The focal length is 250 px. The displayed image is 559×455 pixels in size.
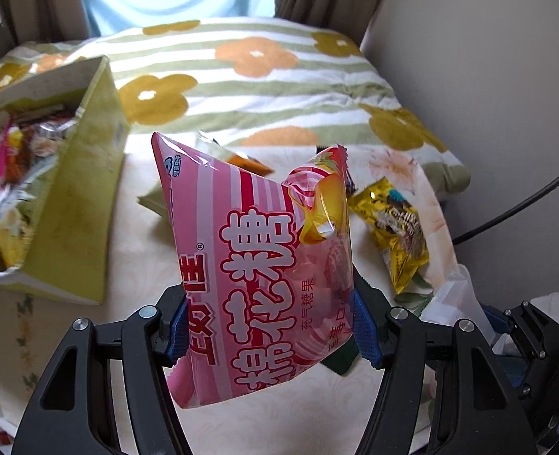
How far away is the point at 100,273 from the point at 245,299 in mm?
195

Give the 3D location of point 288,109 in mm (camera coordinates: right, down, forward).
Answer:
(24, -298, 578)

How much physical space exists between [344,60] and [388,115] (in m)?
0.358

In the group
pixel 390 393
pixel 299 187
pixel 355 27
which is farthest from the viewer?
pixel 355 27

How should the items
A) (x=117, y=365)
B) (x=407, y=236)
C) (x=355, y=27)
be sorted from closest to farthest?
1. (x=117, y=365)
2. (x=407, y=236)
3. (x=355, y=27)

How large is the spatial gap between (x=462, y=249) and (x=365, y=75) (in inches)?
28.09

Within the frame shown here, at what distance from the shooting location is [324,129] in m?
0.510

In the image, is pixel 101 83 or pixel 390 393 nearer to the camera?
pixel 390 393

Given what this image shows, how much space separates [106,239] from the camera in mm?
210

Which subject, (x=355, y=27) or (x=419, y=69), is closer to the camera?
(x=419, y=69)

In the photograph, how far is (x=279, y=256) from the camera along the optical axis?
0.293 ft

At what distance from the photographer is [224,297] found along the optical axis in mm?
84

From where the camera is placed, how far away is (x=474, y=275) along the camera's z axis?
2.053 feet

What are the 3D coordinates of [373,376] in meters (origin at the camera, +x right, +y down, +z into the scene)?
(0.098, 0.158, 0.211)

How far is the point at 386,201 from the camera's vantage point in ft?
0.850

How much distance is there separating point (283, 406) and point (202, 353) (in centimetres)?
16.4

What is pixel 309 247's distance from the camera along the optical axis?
93 millimetres

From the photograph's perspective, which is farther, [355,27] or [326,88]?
[355,27]

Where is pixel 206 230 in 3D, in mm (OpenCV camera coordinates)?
(-25, 1, 83)

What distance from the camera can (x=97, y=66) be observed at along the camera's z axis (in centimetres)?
18.1

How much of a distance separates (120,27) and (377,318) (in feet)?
4.967

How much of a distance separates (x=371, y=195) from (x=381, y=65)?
1.091 meters

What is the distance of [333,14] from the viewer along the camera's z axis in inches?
35.13
